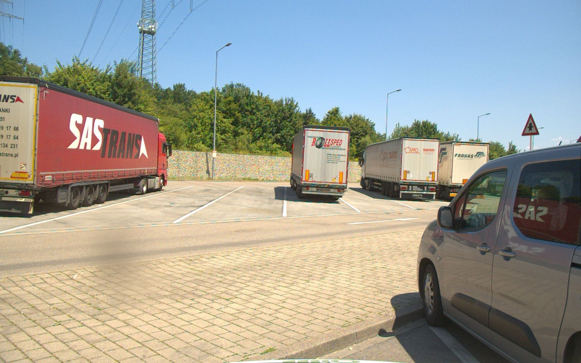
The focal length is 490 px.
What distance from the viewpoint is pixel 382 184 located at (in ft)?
125

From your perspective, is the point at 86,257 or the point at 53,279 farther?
the point at 86,257

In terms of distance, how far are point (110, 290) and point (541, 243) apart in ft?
15.3

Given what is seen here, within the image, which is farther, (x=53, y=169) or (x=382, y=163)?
(x=382, y=163)

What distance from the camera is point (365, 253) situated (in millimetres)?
9248

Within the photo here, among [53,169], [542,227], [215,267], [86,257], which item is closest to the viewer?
[542,227]

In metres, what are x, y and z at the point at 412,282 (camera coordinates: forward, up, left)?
(6.90, -1.41, -1.65)

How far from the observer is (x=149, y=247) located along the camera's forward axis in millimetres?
10007

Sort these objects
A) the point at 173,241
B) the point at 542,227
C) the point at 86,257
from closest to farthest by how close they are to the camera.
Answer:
the point at 542,227 < the point at 86,257 < the point at 173,241

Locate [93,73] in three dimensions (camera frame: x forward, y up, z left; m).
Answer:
(44.38, 9.07, 18.35)

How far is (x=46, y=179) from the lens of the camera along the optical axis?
15359mm

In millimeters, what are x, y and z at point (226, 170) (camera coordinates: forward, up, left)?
(49820, 784, 7043)

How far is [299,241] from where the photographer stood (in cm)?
1127

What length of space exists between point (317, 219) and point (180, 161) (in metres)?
30.4

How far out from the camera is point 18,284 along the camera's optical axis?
5.96 m

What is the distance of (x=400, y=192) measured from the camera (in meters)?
32.3

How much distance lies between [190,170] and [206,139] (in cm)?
527

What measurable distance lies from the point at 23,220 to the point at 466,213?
1363cm

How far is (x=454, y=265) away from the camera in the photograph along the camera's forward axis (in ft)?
15.4

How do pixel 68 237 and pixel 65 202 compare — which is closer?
pixel 68 237

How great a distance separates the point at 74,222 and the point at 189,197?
36.8ft

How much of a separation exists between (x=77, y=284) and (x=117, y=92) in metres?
41.0

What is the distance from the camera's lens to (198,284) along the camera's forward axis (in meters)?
6.21
